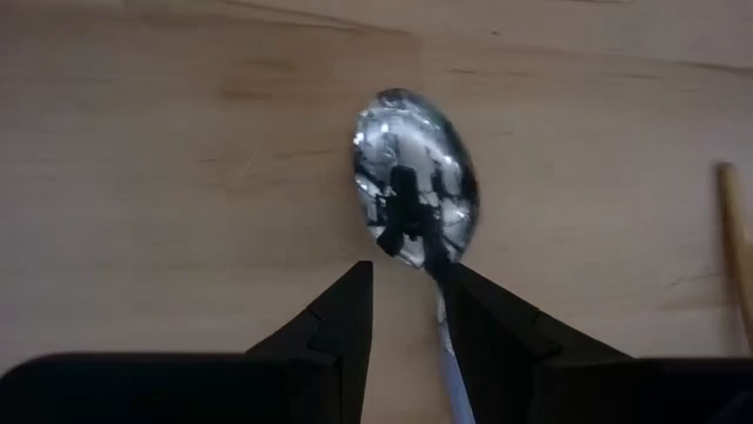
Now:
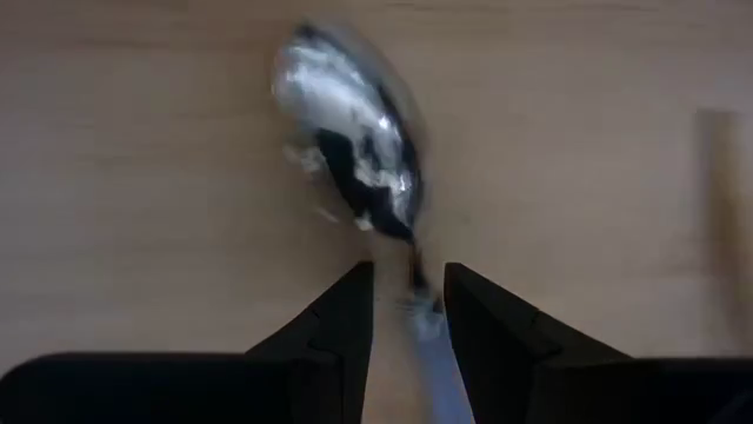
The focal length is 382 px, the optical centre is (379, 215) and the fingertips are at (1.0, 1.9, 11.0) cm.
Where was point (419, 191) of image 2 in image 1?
[475, 219]
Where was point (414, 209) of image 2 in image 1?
[469, 236]
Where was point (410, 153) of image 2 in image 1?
[470, 184]
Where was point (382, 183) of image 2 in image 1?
[443, 209]
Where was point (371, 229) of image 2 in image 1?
[422, 259]
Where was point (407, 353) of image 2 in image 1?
[437, 370]
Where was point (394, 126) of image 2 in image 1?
[458, 163]
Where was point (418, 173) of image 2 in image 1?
[476, 202]
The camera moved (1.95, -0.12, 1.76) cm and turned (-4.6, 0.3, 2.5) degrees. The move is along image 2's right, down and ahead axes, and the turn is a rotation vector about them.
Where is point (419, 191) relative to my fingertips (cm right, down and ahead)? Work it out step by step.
Match in image 1: (475, 219)
Lens distortion: small
With the camera's turn undone = (475, 219) rotated by (4.6, -0.3, -2.5) degrees = (473, 184)
Disparity in x = 473 - 419 = 54 px
Pixels from centre = 473 - 379 = 94 px
Depth = (focal length * move right - pixels from centre * move ahead) / disparity = (382 * 1.95 - 94 * 1.76) / 54 = (744.9 - 165.44) / 54 = 579.46 / 54 = 10.7 cm
Right of the camera = (x - centre x) * depth / focal length = (419 - 379) * 10.7 / 382 = 1.1 cm
Down from the camera = (y - centre y) * depth / focal length = (191 - 215) * 10.7 / 382 = -0.7 cm
Offset = (right, down, depth) - fingertips = (1.1, -0.7, 10.7) - (1.0, 1.9, 11.0) = (0.1, -2.6, -0.3) cm
Would closing now pinch that exact spot? no
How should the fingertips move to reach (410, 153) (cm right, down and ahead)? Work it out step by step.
Match in image 1: (470, 184)
Lens distortion: small
With the camera's turn undone = (470, 184) rotated by (4.6, -0.3, -2.5) degrees = (467, 149)
Disparity in x = 467 - 410 = 57 px
Pixels from centre = 467 - 379 = 88 px
Depth = (focal length * move right - pixels from centre * move ahead) / disparity = (382 * 1.95 - 88 * 1.76) / 57 = (744.9 - 154.88) / 57 = 590.02 / 57 = 10.4 cm
Right of the camera = (x - centre x) * depth / focal length = (410 - 379) * 10.4 / 382 = 0.8 cm
Down from the camera = (y - centre y) * depth / focal length = (153 - 215) * 10.4 / 382 = -1.7 cm
Offset = (right, down, depth) - fingertips = (0.8, -1.7, 10.4) - (1.0, 1.9, 11.0) = (-0.2, -3.6, -0.6) cm
Would closing now pinch that exact spot? no
